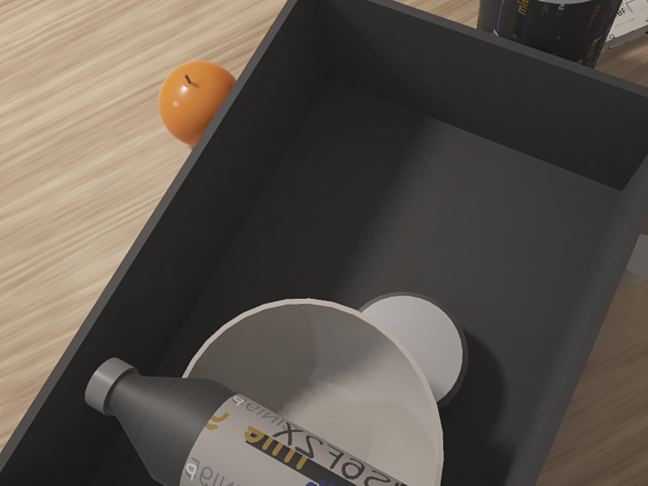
The camera is separated from the bottle seen at (219, 435) by 13 in.
From where the picture was taken, the spot at (54, 435) is about 16 in away.
From the viewpoint of this photo, the spot at (519, 136) is 20 in away.
The spot at (354, 57) lies at roughly 20 in from the camera.
The distance between the lens and the spot at (131, 345) is 18 in.
Measured from the camera, the spot at (14, 483) is 15 in away.
In this photo, of the spot at (285, 170) and the spot at (594, 385), the more distant one is the spot at (285, 170).
The spot at (54, 435) and the bottle seen at (219, 435) are 5 in apart.
